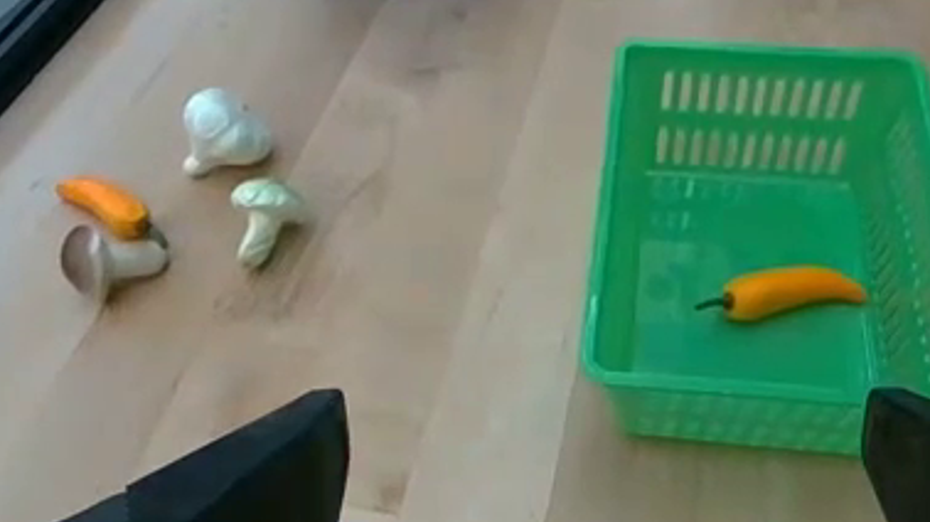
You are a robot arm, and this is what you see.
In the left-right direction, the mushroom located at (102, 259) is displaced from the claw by 177 mm left.
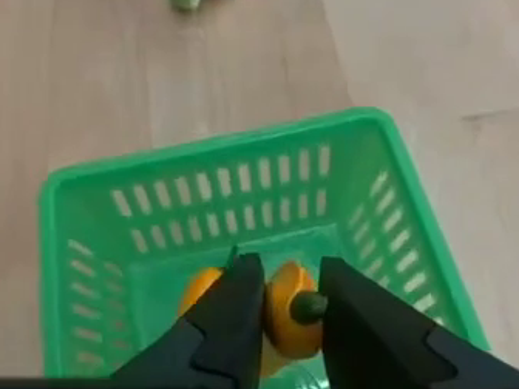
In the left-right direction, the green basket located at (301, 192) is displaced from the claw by 8 mm right.
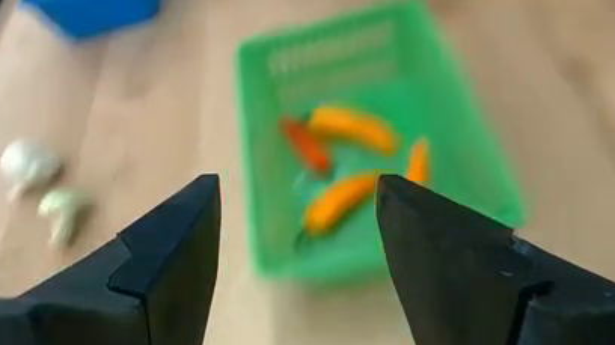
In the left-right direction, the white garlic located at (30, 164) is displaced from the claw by 166 mm left.
